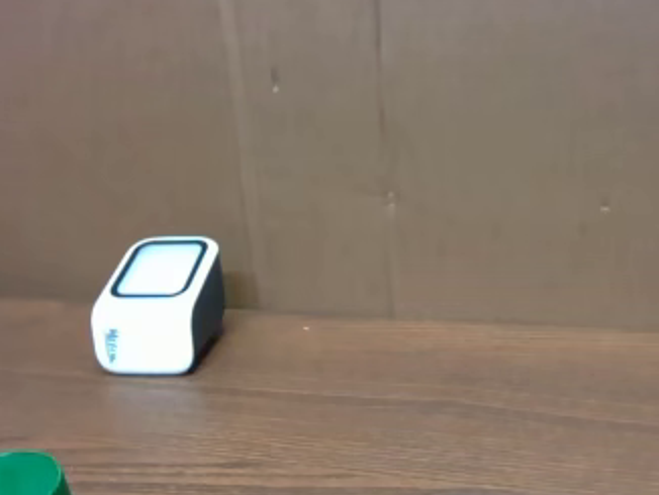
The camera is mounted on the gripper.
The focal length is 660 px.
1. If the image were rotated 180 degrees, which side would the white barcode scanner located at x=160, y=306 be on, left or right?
right
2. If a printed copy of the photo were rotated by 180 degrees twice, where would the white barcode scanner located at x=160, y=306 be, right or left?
left
